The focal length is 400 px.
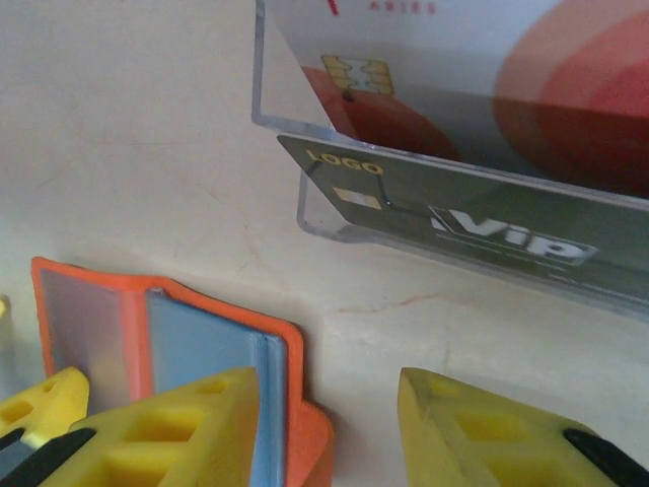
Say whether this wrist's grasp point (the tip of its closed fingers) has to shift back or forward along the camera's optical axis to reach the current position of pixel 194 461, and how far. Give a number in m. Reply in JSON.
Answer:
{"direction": "back", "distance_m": 0.037}

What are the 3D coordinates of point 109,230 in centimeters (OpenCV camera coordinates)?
(-9.7, -0.6, 17.9)

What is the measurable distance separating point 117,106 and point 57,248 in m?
0.089

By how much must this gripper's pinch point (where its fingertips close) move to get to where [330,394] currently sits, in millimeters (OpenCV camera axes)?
(1, 21, 49)

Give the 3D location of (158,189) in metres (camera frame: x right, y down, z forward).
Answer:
(-0.065, -0.022, 0.159)

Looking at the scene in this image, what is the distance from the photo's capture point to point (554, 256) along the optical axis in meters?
0.081

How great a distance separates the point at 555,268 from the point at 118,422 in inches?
3.65

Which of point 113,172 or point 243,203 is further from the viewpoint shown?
point 113,172

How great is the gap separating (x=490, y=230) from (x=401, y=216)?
2.1 cm

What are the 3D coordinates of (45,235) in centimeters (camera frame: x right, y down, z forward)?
(-14.4, -0.4, 20.5)

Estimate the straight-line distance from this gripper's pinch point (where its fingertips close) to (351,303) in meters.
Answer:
0.040

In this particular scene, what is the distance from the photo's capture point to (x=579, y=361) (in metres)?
0.103

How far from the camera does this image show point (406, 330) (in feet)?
0.406

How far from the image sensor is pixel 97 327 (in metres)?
0.177

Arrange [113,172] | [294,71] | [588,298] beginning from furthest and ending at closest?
1. [113,172]
2. [294,71]
3. [588,298]

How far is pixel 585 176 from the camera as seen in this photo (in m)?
0.066

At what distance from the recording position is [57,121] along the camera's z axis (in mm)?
178

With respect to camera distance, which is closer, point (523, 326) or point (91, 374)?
point (523, 326)

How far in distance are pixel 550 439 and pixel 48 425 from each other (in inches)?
7.05

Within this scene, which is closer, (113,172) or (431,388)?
(431,388)

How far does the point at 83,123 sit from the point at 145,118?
1.53 inches

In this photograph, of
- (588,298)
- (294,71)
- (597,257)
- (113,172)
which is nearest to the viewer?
(597,257)

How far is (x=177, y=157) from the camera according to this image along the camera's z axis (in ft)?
0.493

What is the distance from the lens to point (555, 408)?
0.357 feet

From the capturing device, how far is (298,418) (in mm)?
140

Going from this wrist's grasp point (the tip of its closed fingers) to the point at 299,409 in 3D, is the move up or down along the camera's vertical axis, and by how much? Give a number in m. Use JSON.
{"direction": "down", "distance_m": 0.025}

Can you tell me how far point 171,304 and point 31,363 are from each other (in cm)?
15.6
